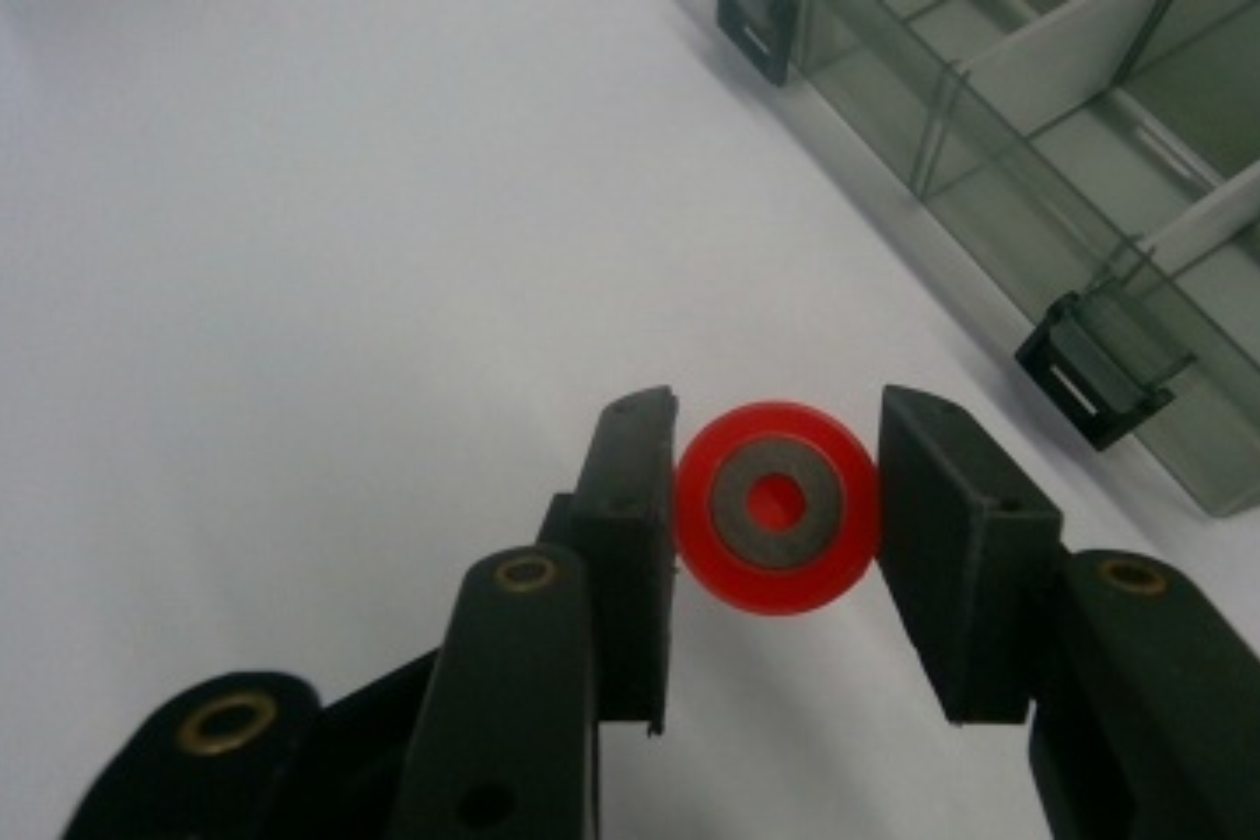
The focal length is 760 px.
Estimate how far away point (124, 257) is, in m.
0.190
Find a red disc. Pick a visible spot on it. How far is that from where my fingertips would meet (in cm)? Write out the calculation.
Where the fingertips would meet: pixel (765, 463), depth ≈ 11.2 cm
Red disc: pixel (764, 589), depth ≈ 8.7 cm
Forward = object depth - fingertip depth = 8.7 - 11.2 = -2.5 cm
Right of the fingertips ≈ -0.2 cm
Down from the fingertips ≈ 1.3 cm
Distance = √(forward² + right² + down²) = √((-2.5)² + (-0.2)² + 1.3²) = 2.8 cm
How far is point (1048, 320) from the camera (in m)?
0.145
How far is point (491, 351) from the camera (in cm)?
17.5
